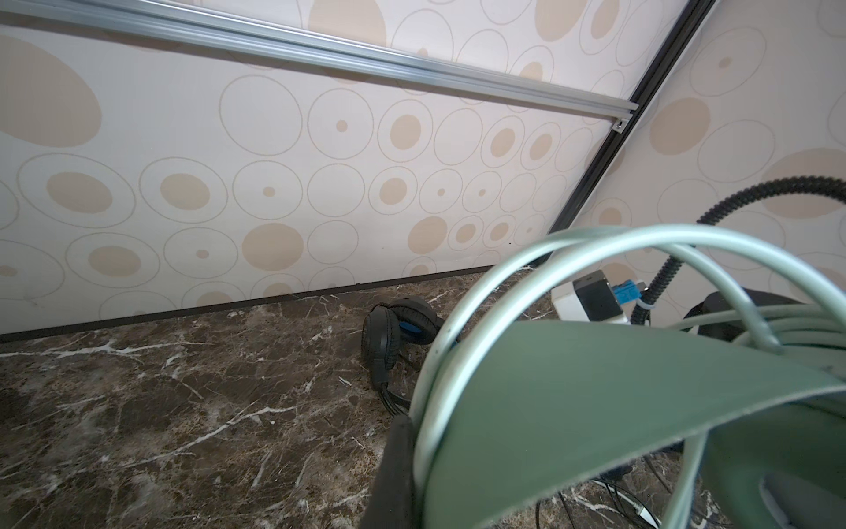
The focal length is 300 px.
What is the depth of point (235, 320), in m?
0.54
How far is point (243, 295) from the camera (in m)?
0.59
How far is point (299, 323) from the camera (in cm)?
56.9
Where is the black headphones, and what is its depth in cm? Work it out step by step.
Position in the image: (398, 322)
Endpoints: (376, 390), (414, 296)
Size in pixels = sqrt((414 - 376)^2 + (390 - 296)^2) = 101 px
Physical size: about 16.3 cm
Depth = focal length * physical size / size in pixels = 300 * 16.3 / 101 = 48.4 cm
